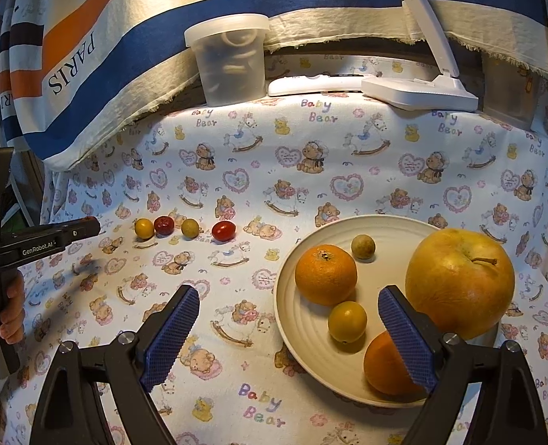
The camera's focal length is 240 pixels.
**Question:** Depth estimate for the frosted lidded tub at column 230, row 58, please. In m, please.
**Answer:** 0.223 m.

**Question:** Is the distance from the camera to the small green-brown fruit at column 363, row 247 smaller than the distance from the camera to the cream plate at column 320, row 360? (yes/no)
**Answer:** No.

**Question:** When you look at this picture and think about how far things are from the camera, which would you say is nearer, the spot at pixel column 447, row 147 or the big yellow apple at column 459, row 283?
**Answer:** The big yellow apple at column 459, row 283.

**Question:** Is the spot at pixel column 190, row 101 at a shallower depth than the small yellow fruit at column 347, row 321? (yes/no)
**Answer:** No.

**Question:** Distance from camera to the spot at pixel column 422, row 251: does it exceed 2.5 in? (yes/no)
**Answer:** Yes.

